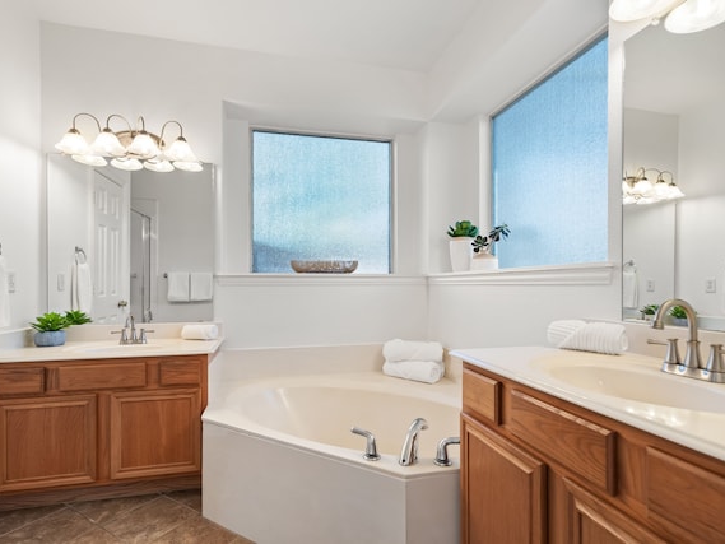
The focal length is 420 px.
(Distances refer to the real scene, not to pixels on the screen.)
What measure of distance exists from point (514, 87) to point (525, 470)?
7.21 feet

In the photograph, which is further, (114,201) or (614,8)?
(114,201)

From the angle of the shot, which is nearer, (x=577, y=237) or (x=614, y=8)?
(x=614, y=8)

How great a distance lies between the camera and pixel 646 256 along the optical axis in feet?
4.81

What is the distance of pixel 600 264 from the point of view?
1.65m

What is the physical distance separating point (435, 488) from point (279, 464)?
66cm

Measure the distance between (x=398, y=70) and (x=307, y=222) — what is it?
1.26m

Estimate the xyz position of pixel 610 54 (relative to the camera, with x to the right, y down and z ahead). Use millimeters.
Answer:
(989, -868, 1685)

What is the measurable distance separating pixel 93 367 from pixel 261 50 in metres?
2.15

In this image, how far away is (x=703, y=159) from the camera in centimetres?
125

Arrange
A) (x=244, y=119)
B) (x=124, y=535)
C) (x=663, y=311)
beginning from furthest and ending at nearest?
(x=244, y=119) → (x=124, y=535) → (x=663, y=311)

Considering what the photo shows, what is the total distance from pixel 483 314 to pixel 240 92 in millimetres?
2096

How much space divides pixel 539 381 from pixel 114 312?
2479 mm

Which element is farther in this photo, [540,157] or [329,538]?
[540,157]

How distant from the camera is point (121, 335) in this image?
2546 mm

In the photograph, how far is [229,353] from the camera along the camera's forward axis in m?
2.79

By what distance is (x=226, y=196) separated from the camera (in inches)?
116

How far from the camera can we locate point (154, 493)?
2.22m

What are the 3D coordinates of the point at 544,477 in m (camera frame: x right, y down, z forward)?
(0.47, 0.53, 1.09)

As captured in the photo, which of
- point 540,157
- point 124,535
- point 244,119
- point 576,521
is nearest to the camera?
point 576,521

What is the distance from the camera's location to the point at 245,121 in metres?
3.02

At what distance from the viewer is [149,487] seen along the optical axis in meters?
2.22

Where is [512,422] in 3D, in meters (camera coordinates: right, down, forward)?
(0.44, 0.44, 1.25)
